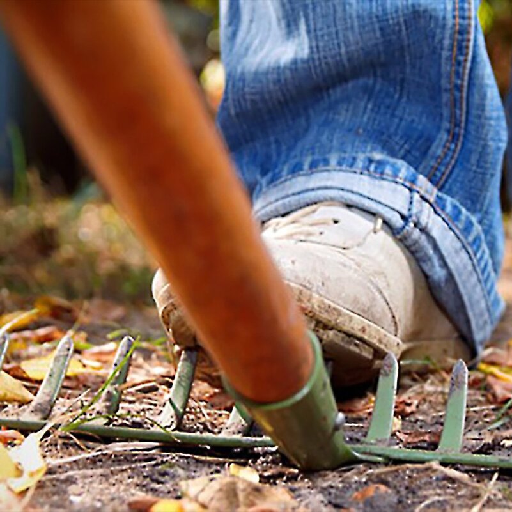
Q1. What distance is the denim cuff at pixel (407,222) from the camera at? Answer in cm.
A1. 84.5 centimeters

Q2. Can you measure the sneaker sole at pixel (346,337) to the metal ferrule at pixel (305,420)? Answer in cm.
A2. 14.7 centimeters

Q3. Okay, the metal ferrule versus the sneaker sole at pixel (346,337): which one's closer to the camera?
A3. The metal ferrule

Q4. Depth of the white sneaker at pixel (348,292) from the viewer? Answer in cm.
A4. 78.3 centimeters

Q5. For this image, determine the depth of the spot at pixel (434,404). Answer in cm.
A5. 83.0 centimeters

